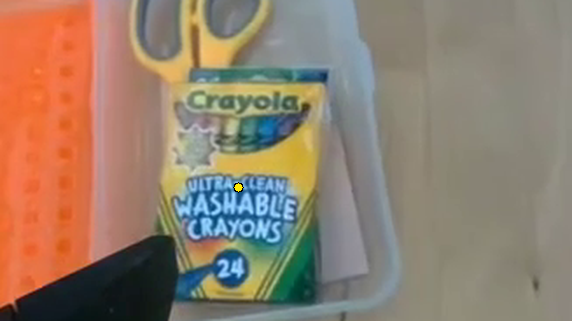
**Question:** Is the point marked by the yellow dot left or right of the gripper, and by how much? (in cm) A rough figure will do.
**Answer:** 5 centimeters to the left

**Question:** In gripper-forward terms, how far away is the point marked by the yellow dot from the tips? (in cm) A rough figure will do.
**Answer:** 13 centimeters

